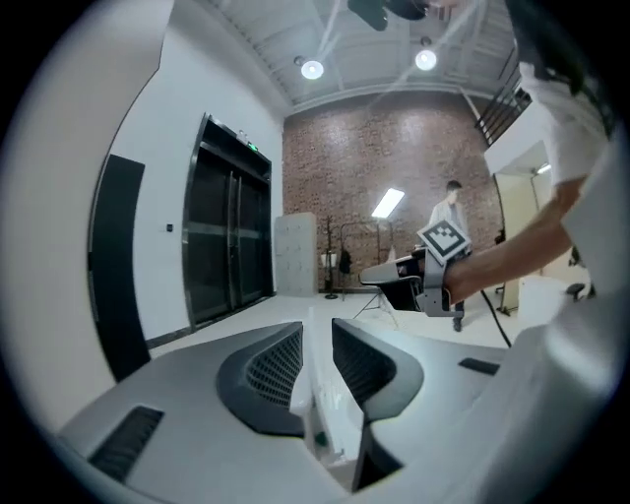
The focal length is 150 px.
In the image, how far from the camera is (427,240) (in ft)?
0.673

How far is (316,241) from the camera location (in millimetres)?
3421

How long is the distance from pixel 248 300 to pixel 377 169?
12.993 feet

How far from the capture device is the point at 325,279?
3133 mm

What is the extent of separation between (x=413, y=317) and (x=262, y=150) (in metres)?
4.360

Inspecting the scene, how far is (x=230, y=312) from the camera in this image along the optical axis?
2.199 meters

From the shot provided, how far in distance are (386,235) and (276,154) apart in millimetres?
3480

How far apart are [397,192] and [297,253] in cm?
224.9

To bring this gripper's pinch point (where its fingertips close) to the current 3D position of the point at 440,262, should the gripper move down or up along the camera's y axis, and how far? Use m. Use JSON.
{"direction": "up", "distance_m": 0.034}

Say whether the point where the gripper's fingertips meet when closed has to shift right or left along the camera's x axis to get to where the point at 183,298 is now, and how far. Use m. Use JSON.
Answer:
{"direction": "left", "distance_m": 1.680}

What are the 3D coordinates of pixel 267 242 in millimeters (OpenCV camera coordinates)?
(-1118, -140, 3232)

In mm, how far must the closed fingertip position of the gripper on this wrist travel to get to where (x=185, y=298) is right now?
2228

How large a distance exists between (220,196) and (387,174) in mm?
3398

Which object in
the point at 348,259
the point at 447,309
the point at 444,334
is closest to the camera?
the point at 447,309

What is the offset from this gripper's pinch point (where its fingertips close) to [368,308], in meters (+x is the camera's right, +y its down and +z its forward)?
(0.829, 0.922, 2.150)

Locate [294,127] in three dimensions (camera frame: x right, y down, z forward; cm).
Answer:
(-67.4, -365.9, 372.5)

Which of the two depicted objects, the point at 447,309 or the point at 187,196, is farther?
the point at 187,196

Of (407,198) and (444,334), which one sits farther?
(407,198)

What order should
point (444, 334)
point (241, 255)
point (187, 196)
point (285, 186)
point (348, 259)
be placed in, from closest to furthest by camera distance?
point (444, 334)
point (187, 196)
point (241, 255)
point (348, 259)
point (285, 186)

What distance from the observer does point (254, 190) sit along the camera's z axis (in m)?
3.030

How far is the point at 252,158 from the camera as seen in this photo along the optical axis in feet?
9.272

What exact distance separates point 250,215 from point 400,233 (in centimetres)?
316.6

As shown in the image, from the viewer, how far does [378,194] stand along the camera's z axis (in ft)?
9.969

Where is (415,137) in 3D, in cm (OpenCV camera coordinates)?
(236.5, -268.3, 268.0)

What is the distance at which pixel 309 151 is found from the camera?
356.4 centimetres

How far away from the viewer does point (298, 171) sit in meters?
3.657

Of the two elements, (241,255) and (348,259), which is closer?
(241,255)
